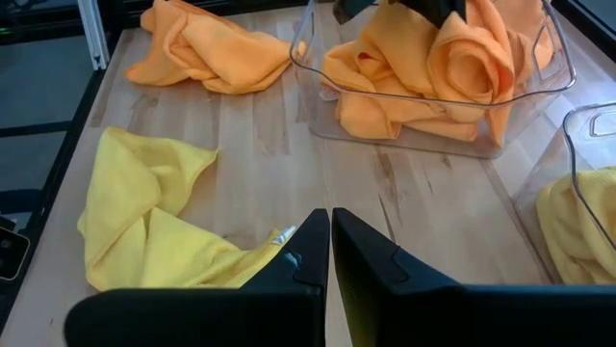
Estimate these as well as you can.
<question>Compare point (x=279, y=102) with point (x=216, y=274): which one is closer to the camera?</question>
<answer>Point (x=216, y=274).</answer>
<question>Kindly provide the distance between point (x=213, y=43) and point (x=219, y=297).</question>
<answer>0.469 m.</answer>
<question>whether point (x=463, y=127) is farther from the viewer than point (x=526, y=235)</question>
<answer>Yes.</answer>
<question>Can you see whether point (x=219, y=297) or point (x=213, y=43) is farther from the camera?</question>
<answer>Point (x=213, y=43).</answer>
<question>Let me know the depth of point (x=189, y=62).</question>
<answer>0.440 m.</answer>
